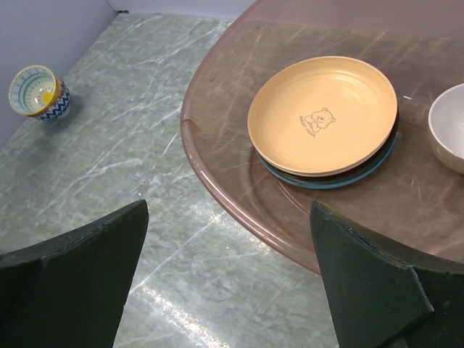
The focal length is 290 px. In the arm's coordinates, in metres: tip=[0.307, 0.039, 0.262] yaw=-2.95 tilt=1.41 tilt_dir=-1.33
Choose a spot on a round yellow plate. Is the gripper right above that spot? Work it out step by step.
Round yellow plate: pixel (322, 115)
Going straight down, the gripper lands at: (301, 283)
Offset right in the picture ~ 0.062 m
Offset up in the picture ~ 0.220 m
Picture right, in the arm's axes = (cos(yaw), sin(yaw)) = (cos(-2.95), sin(-2.95)) = (-0.982, -0.190)
Picture up, in the arm's axes = (-sin(yaw), cos(yaw)) = (0.190, -0.982)
Move = offset right * picture right + offset up * picture up = 0.062 * (-0.982, -0.190) + 0.220 * (0.190, -0.982) = (-0.019, -0.228) m
Goal = tip + move = (0.307, 0.039) + (-0.019, -0.228) = (0.288, -0.189) m
Length of the move = sqrt((-0.019)**2 + (-0.228)**2) = 0.229 m
Lined up (within 0.02 m)? 0.229 >= 0.02, so no
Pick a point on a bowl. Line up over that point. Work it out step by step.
Bowl: pixel (446, 110)
Going straight down, the gripper lands at: (301, 283)
Offset right in the picture ~ 0.201 m
Offset up in the picture ~ 0.174 m
Picture right, in the arm's axes = (cos(yaw), sin(yaw)) = (cos(-2.95), sin(-2.95)) = (-0.982, -0.190)
Picture up, in the arm's axes = (-sin(yaw), cos(yaw)) = (0.190, -0.982)
Move = offset right * picture right + offset up * picture up = 0.201 * (-0.982, -0.190) + 0.174 * (0.190, -0.982) = (-0.164, -0.209) m
Goal = tip + move = (0.307, 0.039) + (-0.164, -0.209) = (0.143, -0.170) m
Length of the move = sqrt((-0.164)**2 + (-0.209)**2) = 0.266 m
Lined up already (within 0.02 m)? 0.266 >= 0.02, so no
